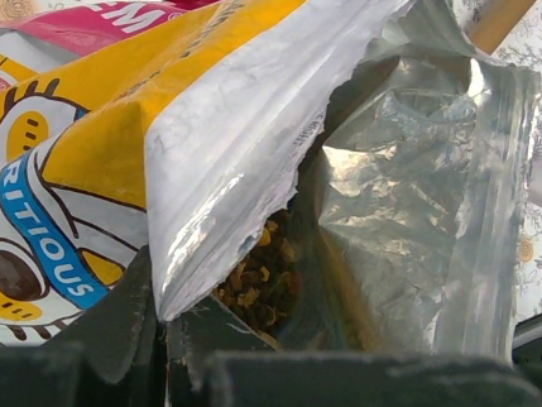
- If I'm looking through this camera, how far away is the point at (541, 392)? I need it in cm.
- 53.6 cm
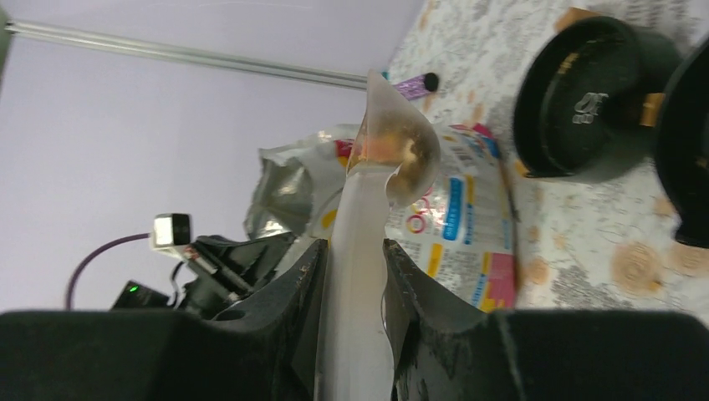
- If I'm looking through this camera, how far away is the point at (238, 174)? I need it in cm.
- 92.5 cm
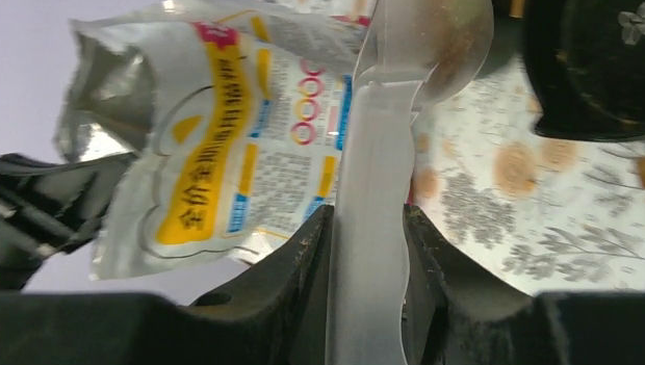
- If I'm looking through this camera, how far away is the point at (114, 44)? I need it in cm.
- 32.0 cm
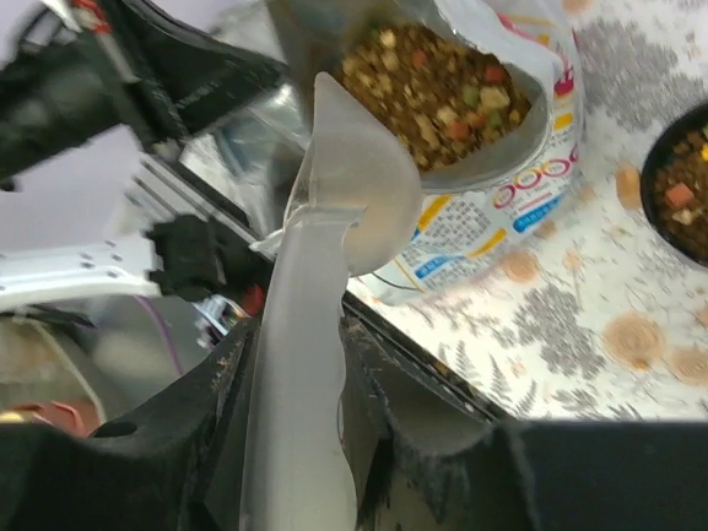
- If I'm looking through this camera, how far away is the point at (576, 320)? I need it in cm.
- 46.6 cm
